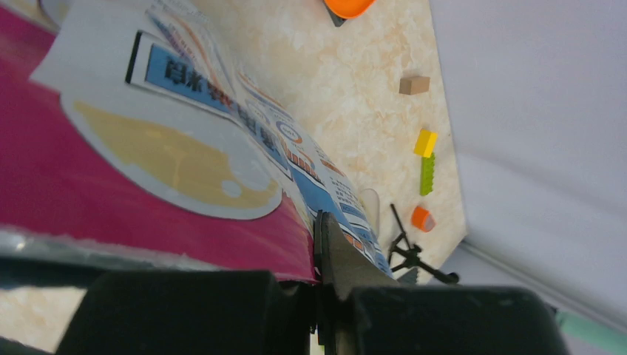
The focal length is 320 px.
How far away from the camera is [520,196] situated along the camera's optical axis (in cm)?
69.8

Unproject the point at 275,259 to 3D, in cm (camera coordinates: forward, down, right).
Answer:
(9.1, 2.3, -1.2)

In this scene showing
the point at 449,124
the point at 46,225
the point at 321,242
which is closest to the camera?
the point at 46,225

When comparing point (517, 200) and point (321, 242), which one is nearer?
point (321, 242)

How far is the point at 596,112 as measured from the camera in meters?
0.460

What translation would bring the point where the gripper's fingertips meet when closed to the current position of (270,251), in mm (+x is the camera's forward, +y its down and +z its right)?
(-56, 2, -14)

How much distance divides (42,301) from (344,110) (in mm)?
433

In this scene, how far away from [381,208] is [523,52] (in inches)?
13.89

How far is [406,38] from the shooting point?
20.45 inches

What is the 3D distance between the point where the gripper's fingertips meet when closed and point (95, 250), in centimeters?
9.7

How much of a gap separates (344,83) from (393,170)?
223mm

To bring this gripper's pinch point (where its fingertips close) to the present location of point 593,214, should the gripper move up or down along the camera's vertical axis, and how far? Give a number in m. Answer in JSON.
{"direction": "down", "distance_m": 0.050}

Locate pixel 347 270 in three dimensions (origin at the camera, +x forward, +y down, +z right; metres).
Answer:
(0.082, 0.024, 0.007)

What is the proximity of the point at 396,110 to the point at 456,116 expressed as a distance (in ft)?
0.589

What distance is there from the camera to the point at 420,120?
2.038 ft

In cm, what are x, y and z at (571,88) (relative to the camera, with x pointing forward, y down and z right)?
(46.1, -13.1, 36.9)

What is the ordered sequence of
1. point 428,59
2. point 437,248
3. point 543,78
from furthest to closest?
point 437,248, point 428,59, point 543,78

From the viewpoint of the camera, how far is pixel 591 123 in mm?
475

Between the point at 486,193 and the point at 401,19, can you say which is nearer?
the point at 401,19

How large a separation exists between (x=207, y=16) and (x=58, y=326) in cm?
37.3

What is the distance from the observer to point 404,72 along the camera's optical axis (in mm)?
546

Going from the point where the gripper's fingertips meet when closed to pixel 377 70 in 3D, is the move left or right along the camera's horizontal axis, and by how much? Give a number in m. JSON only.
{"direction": "right", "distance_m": 0.093}

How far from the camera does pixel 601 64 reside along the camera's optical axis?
1.358ft

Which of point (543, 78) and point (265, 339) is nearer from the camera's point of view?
point (265, 339)

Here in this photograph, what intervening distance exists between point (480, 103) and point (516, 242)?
440 mm

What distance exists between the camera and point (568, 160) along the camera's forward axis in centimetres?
54.9

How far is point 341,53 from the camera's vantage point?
0.452 m
